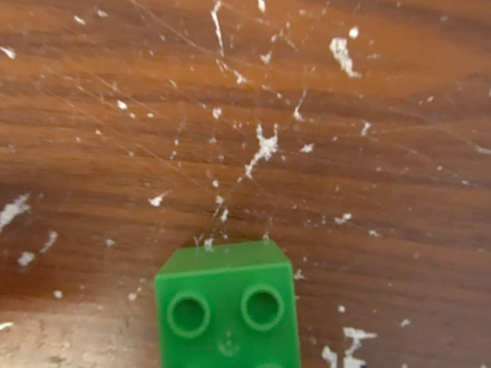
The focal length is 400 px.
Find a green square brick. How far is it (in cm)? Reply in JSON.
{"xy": [231, 333], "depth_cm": 8.7}
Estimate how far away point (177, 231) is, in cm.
12.8
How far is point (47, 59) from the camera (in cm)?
13.1
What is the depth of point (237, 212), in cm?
12.8
